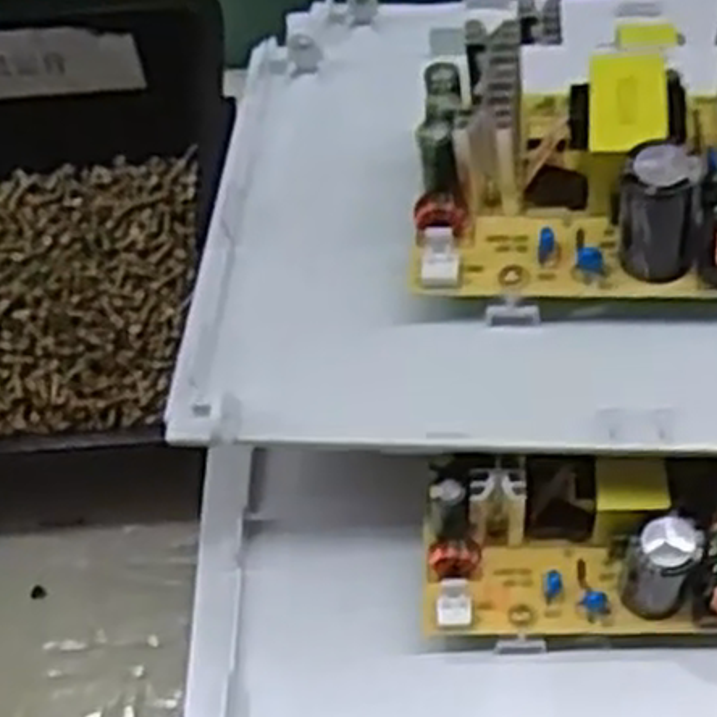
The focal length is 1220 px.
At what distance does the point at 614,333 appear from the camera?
10.46 inches

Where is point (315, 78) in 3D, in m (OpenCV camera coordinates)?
(-0.010, -0.070, 0.325)

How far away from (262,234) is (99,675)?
12.9 centimetres

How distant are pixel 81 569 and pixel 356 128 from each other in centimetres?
14.5

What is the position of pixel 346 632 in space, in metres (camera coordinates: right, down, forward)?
(-0.003, 0.064, 0.285)

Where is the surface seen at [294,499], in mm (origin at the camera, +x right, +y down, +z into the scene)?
(-16, 35, 306)

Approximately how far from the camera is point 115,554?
355mm

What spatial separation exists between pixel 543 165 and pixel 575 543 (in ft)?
0.285

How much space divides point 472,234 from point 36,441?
159 millimetres

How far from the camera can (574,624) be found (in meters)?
0.273

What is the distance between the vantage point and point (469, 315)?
0.276 meters

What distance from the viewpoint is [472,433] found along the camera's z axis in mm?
260

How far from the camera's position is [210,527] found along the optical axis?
307mm

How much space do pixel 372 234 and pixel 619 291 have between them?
6.4 centimetres

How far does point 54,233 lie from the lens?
398 millimetres

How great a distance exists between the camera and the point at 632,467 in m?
0.271

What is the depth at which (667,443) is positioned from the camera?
0.812 feet
